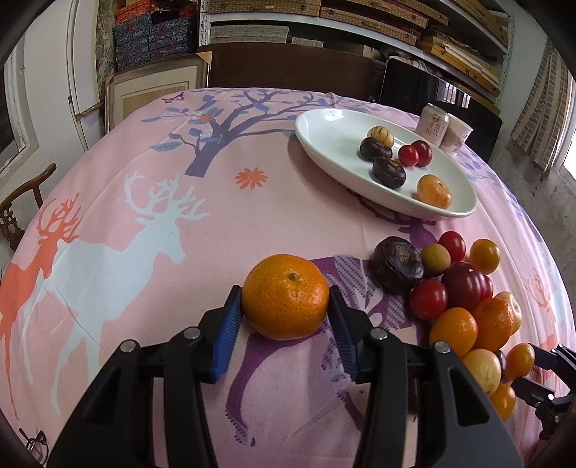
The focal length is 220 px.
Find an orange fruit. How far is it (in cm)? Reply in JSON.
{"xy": [284, 291], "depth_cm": 9.8}
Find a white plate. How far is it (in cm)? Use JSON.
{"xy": [331, 135], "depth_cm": 28.3}
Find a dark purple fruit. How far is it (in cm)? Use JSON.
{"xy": [396, 267], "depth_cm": 13.4}
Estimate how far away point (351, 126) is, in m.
0.31
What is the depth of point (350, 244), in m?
0.17
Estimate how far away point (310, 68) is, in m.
0.85
